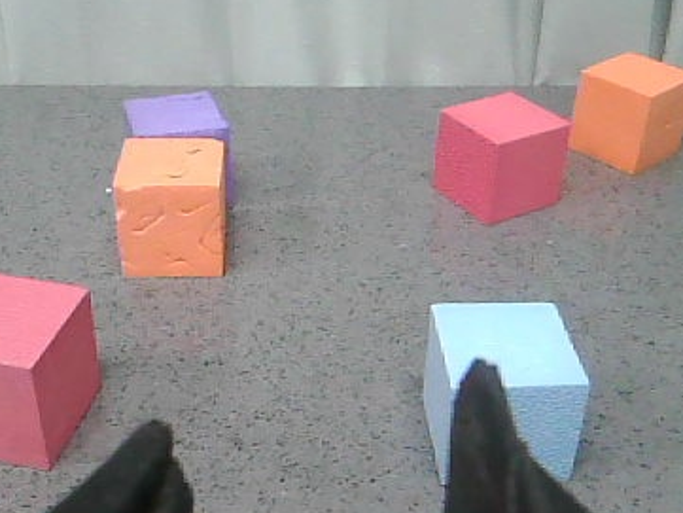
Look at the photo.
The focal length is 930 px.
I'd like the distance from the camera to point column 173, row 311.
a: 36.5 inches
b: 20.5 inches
b

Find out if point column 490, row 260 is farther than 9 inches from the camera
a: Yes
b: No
a

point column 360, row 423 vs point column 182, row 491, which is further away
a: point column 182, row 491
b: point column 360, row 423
b

